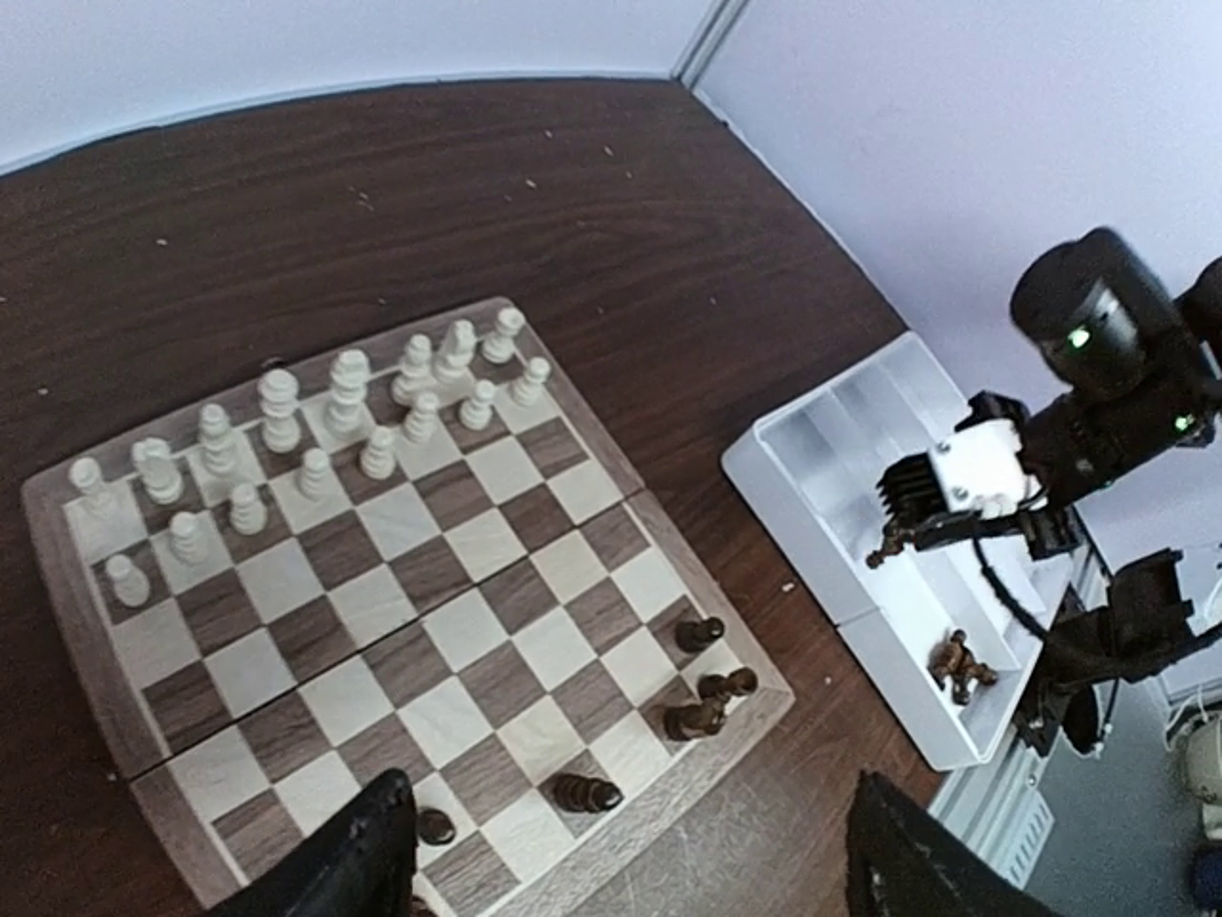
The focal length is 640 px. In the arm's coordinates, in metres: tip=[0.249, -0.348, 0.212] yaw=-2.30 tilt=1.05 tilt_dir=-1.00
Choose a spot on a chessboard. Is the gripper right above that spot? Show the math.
Chessboard: pixel (455, 619)
Spot straight below the gripper: (454, 820)
Error right in the image ~ -0.007 m
Error up in the image ~ 0.086 m
Image right, in the arm's axes = (cos(yaw), sin(yaw)) = (cos(-2.30), sin(-2.30)) = (-0.666, -0.746)
Image up, in the arm's axes = (-sin(yaw), cos(yaw)) = (0.746, -0.666)
Move = error right * image right + error up * image up = -0.007 * (-0.666, -0.746) + 0.086 * (0.746, -0.666) = (0.069, -0.052) m
New position = tip + move = (0.249, -0.348) + (0.069, -0.052) = (0.318, -0.400) m
Distance to move = sqrt(0.069**2 + (-0.052)**2) = 0.086 m
Lined up (within 0.02 m)? 0.086 >= 0.02, so no
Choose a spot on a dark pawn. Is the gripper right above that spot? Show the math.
Dark pawn: pixel (694, 635)
Spot straight below the gripper: (454, 820)
Error right in the image ~ 0.105 m
Error up in the image ~ 0.093 m
Image right, in the arm's axes = (cos(yaw), sin(yaw)) = (cos(-2.30), sin(-2.30)) = (-0.666, -0.746)
Image up, in the arm's axes = (-sin(yaw), cos(yaw)) = (0.746, -0.666)
Move = error right * image right + error up * image up = 0.105 * (-0.666, -0.746) + 0.093 * (0.746, -0.666) = (-0.001, -0.140) m
New position = tip + move = (0.249, -0.348) + (-0.001, -0.140) = (0.248, -0.488) m
Distance to move = sqrt((-0.001)**2 + (-0.140)**2) = 0.140 m
Lined up (within 0.02 m)? 0.140 >= 0.02, so no
